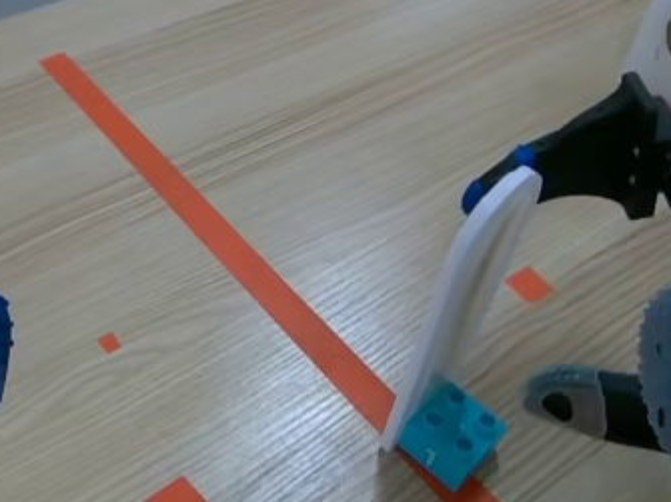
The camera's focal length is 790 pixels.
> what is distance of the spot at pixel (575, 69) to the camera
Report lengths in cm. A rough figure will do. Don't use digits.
fifty-seven centimetres
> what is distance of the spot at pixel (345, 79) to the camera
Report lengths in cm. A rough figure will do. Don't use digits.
fifty-four centimetres
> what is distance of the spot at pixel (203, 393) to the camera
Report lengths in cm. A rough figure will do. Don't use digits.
thirty-five centimetres
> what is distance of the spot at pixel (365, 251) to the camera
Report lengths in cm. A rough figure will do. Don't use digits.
forty-three centimetres
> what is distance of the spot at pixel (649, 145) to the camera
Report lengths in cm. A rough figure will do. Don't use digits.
thirty-three centimetres
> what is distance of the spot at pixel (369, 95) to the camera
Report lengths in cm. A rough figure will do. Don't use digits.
fifty-three centimetres
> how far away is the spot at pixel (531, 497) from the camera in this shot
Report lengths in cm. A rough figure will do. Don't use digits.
thirty-four centimetres
